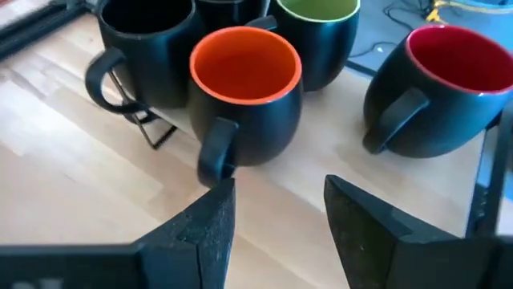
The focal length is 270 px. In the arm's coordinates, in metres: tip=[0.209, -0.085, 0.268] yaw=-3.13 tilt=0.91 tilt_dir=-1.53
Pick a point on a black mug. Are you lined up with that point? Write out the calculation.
Black mug: at (438, 92)
Where the gripper would land if lowered straight down: (271, 271)
Error right in the picture ≈ 0.124 m
Error up in the picture ≈ 0.096 m
Picture right, in the arm's axes = (cos(yaw), sin(yaw)) = (cos(-3.13), sin(-3.13)) = (-1.000, -0.012)
Picture up, in the arm's axes = (-sin(yaw), cos(yaw)) = (0.012, -1.000)
Move = error right × picture right + error up × picture up = 0.124 × (-1.000, -0.012) + 0.096 × (0.012, -1.000) = (-0.123, -0.097) m
Goal = tip + move = (0.209, -0.085) + (-0.123, -0.097) = (0.086, -0.182) m
Distance to move = √((-0.123)² + (-0.097)²) = 0.157 m
Lined up (within 0.02 m)? 0.157 ≥ 0.02, so no
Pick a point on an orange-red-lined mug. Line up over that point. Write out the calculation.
Orange-red-lined mug: at (246, 87)
Where the gripper would land if lowered straight down: (271, 271)
Error right in the picture ≈ -0.023 m
Error up in the picture ≈ 0.133 m
Picture right, in the arm's axes = (cos(yaw), sin(yaw)) = (cos(-3.13), sin(-3.13)) = (-1.000, -0.012)
Picture up, in the arm's axes = (-sin(yaw), cos(yaw)) = (0.012, -1.000)
Move = error right × picture right + error up × picture up = -0.023 × (-1.000, -0.012) + 0.133 × (0.012, -1.000) = (0.025, -0.133) m
Goal = tip + move = (0.209, -0.085) + (0.025, -0.133) = (0.234, -0.218) m
Distance to move = √(0.025² + (-0.133)²) = 0.135 m
Lined up before moving (within 0.02 m)? 0.135 ≥ 0.02, so no
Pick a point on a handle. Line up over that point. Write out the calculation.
Handle: at (412, 101)
Where the gripper would land if lowered straight down: (271, 271)
Error right in the picture ≈ 0.106 m
Error up in the picture ≈ 0.093 m
Picture right, in the arm's axes = (cos(yaw), sin(yaw)) = (cos(-3.13), sin(-3.13)) = (-1.000, -0.012)
Picture up, in the arm's axes = (-sin(yaw), cos(yaw)) = (0.012, -1.000)
Move = error right × picture right + error up × picture up = 0.106 × (-1.000, -0.012) + 0.093 × (0.012, -1.000) = (-0.105, -0.094) m
Goal = tip + move = (0.209, -0.085) + (-0.105, -0.094) = (0.104, -0.179) m
Distance to move = √((-0.105)² + (-0.094)²) = 0.141 m
Lined up before moving (within 0.02 m)? 0.141 ≥ 0.02, so no
